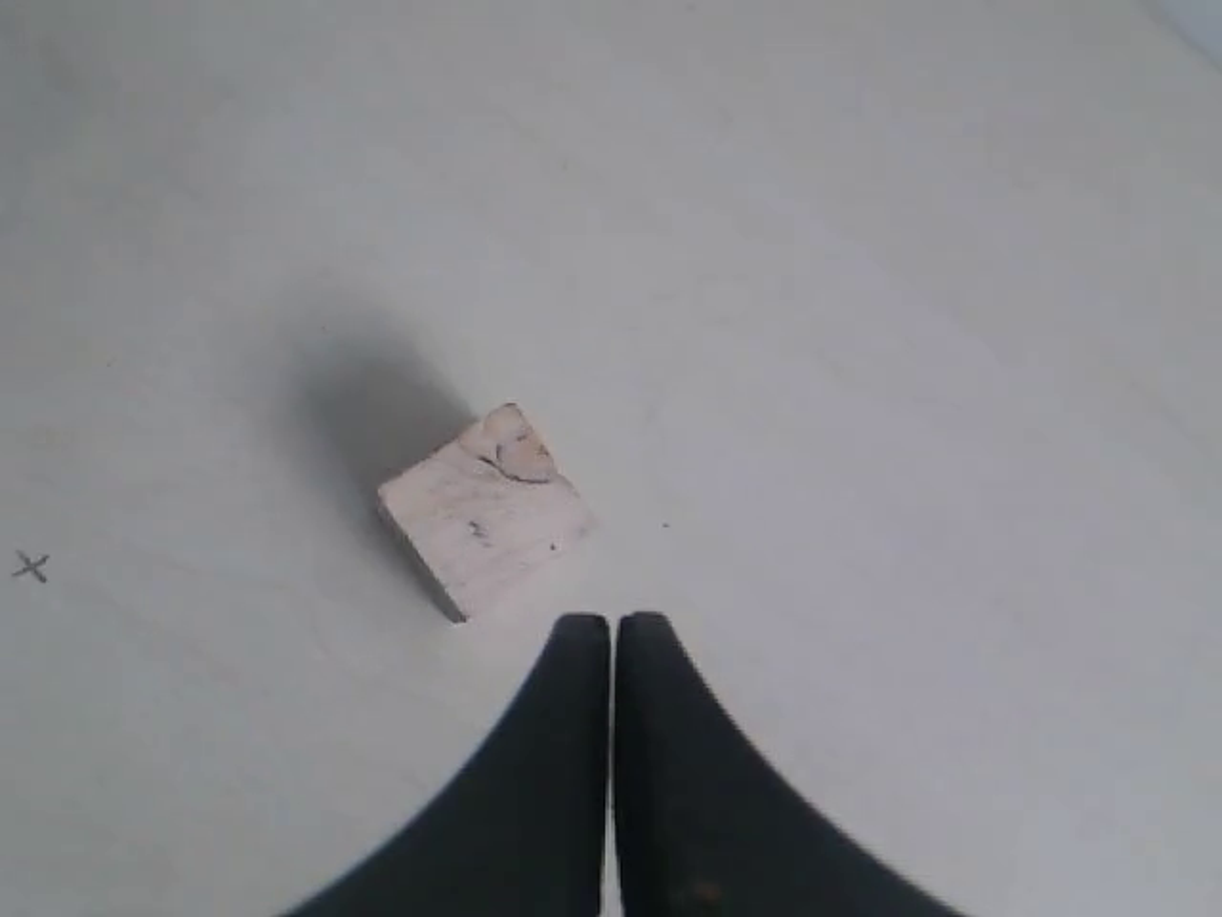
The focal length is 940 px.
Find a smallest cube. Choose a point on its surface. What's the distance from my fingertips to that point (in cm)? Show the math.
Where the fingertips would meet: pixel (604, 671), depth ≈ 12.0 cm
Smallest cube: pixel (482, 509), depth ≈ 22.2 cm
Forward = object depth − fingertip depth = 22.2 − 12.0 = 10.2 cm
Right of the fingertips ≈ -2.9 cm
Down from the fingertips ≈ -1.1 cm
Distance = √(forward² + right² + down²) = √(10.2² + (-2.9)² + (-1.1)²) = 10.7 cm
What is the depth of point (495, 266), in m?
0.28
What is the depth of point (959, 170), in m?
0.33
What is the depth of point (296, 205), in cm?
26.5
